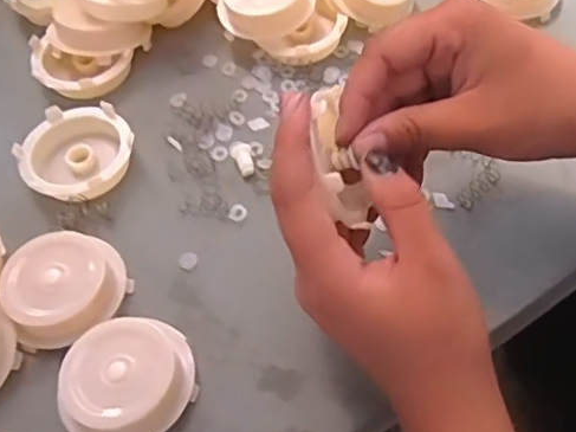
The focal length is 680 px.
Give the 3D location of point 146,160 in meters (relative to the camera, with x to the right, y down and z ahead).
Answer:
(-0.075, -0.031, 0.382)

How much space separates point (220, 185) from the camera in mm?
368

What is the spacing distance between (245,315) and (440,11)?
0.165m

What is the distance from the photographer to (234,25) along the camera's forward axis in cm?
40.6

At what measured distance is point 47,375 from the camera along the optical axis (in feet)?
1.067

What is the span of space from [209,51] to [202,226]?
0.126 meters

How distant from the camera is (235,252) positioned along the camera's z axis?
347mm

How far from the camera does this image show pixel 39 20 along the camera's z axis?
17.64 inches

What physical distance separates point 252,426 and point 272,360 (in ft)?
0.099

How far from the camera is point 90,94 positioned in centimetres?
40.2

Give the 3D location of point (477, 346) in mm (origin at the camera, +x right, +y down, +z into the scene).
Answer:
(74, 50, 255)

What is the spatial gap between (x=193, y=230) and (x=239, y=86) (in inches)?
3.94

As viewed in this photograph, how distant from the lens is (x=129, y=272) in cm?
34.5

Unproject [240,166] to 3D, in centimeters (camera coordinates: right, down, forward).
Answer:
(-2.4, -2.7, 37.3)

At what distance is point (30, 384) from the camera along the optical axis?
0.324 m

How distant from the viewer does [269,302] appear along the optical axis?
1.082 ft

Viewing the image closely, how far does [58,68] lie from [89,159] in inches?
2.75
